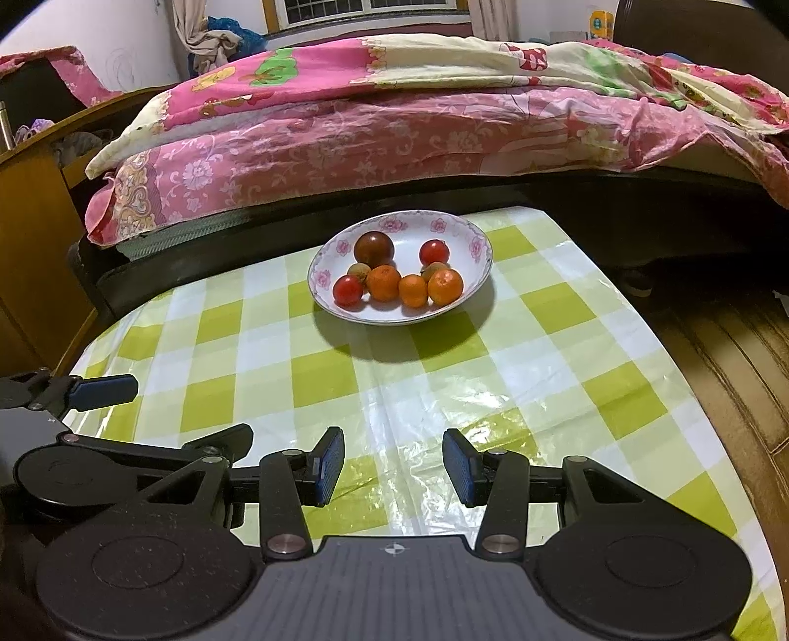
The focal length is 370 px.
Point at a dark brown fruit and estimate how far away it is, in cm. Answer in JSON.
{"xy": [374, 248], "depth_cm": 36.0}
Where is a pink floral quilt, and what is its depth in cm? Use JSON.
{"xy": [395, 123], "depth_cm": 36.2}
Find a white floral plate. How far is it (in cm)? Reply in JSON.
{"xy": [473, 247], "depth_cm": 36.0}
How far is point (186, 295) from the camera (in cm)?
41.2
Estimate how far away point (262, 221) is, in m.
0.416
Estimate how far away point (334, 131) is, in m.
0.363
